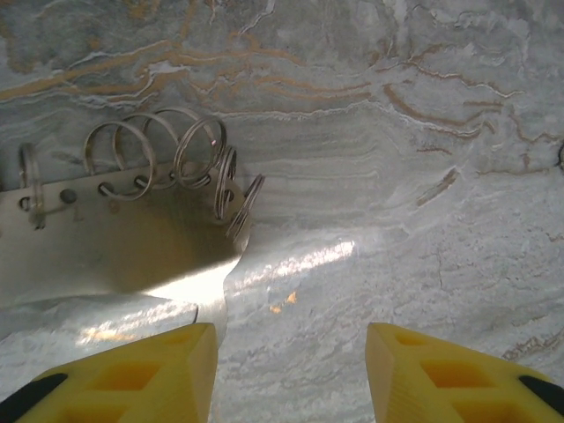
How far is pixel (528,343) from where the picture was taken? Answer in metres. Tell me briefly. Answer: 0.197 metres from the camera.
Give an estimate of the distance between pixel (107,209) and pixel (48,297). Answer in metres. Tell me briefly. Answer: The distance is about 0.033 metres.
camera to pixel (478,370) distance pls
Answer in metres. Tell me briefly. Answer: It's about 0.066 metres away.
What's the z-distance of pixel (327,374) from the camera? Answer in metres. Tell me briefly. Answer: That's 0.150 metres.
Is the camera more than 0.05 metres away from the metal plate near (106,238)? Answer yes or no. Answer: yes
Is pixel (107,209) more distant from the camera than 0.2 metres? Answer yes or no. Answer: no
